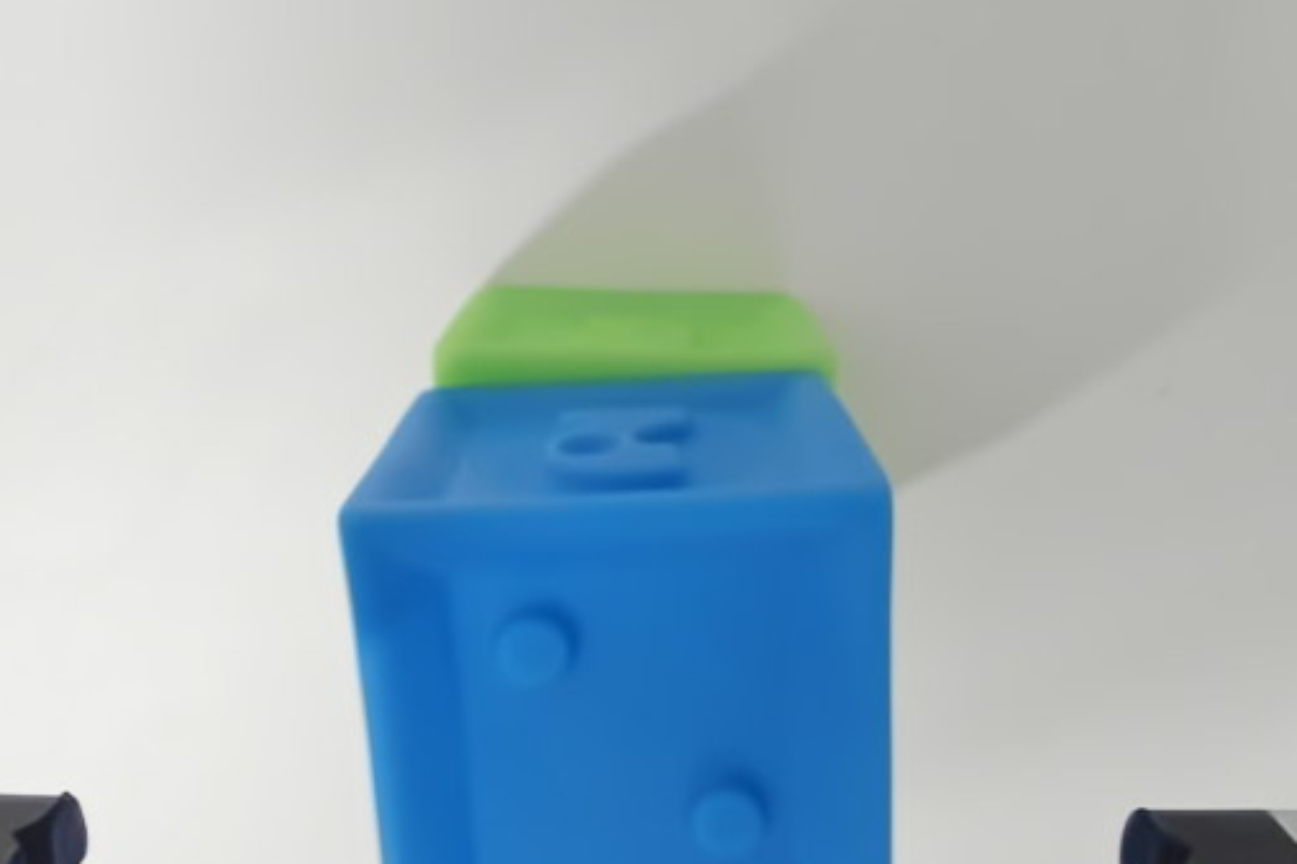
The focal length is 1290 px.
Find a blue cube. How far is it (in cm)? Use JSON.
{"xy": [619, 585], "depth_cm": 12.8}
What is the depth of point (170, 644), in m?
0.243
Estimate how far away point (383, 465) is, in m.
0.140
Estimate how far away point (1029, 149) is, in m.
0.215
